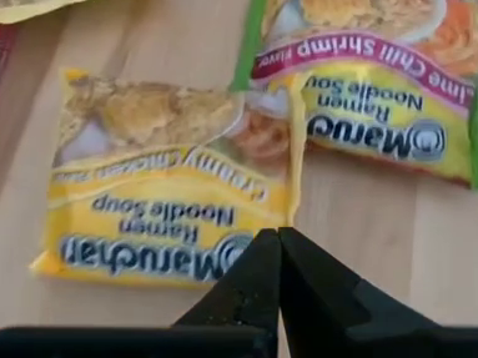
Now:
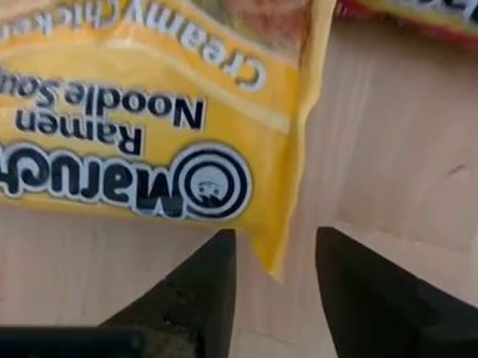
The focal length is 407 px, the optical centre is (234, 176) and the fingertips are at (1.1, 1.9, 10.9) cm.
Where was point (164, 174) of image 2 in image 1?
[211, 254]
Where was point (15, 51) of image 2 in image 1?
[114, 185]
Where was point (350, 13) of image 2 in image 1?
[313, 150]
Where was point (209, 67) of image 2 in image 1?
[235, 190]
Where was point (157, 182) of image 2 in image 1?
[207, 259]
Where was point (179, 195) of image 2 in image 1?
[220, 266]
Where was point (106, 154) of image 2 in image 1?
[175, 244]
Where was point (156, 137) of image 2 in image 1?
[206, 232]
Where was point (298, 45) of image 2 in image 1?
[284, 173]
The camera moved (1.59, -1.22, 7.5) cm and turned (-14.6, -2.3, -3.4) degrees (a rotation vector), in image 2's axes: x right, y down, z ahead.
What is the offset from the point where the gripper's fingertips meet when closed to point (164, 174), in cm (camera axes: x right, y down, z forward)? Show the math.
Match in image 1: (211, 254)
Lens distortion: small
Without the rotation = (211, 254) rotated by (14.6, 2.3, 3.4) degrees = (226, 148)
Shift in x = 226 - 164 = 62 px
Pixels from centre = 226 - 234 = -8 px
Depth = (focal length * move right - pixels from centre * move ahead) / shift = (407 * 1.59 - (-8) * 7.5) / 62 = (647.13 - (-60)) / 62 = 707.13 / 62 = 11.4 cm
Right of the camera = (x - centre x) * depth / focal length = (164 - 234) * 11.4 / 407 = -2.0 cm
Down from the camera = (y - centre y) * depth / focal length = (174 - 176) * 11.4 / 407 = -0.1 cm
Offset = (right, down, depth) - fingertips = (-2.0, -0.1, 11.4) - (1.1, 1.9, 10.9) = (-3.1, -2.0, 0.5) cm
Would the fingertips close on that exact spot? maybe
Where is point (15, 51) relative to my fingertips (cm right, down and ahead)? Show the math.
Match in image 1: (114, 185)
Lens distortion: small
Without the rotation = (114, 185) rotated by (14.6, 2.3, 3.4) degrees = (131, 73)
Shift in x = 131 - 15 = 116 px
Pixels from centre = 131 - 234 = -103 px
Depth = (focal length * move right - pixels from centre * move ahead) / shift = (407 * 1.59 - (-103) * 7.5) / 116 = (647.13 - (-772.5)) / 116 = 1419.63 / 116 = 12.2 cm
Right of the camera = (x - centre x) * depth / focal length = (15 - 234) * 12.2 / 407 = -6.6 cm
Down from the camera = (y - centre y) * depth / focal length = (51 - 176) * 12.2 / 407 = -3.7 cm
Offset = (right, down, depth) - fingertips = (-6.6, -3.7, 12.2) - (1.1, 1.9, 10.9) = (-7.7, -5.6, 1.3) cm
Would the fingertips close on that exact spot? no
